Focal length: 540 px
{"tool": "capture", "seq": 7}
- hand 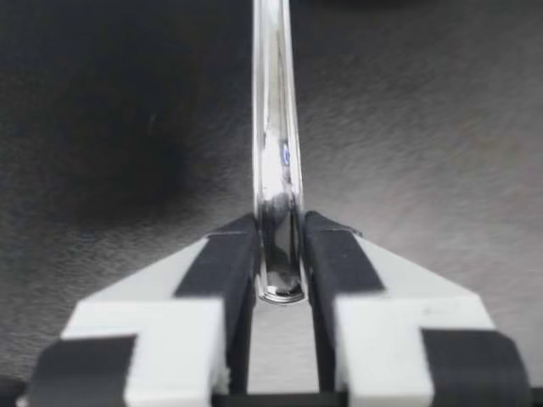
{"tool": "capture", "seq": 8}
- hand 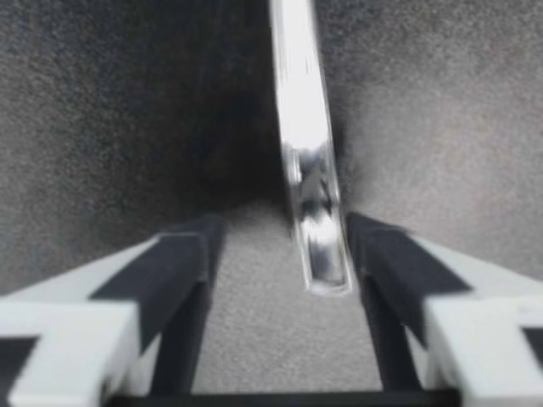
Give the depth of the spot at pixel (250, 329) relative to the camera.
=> ~0.190 metres
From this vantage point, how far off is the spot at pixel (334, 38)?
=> ~0.160 metres
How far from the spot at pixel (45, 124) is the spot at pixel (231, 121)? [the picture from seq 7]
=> ~0.074 metres
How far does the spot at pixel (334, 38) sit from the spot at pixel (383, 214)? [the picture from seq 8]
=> ~0.059 metres
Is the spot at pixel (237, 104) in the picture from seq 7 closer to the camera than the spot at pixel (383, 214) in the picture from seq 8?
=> nope
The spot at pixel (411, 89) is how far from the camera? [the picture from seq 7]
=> ~0.249 metres
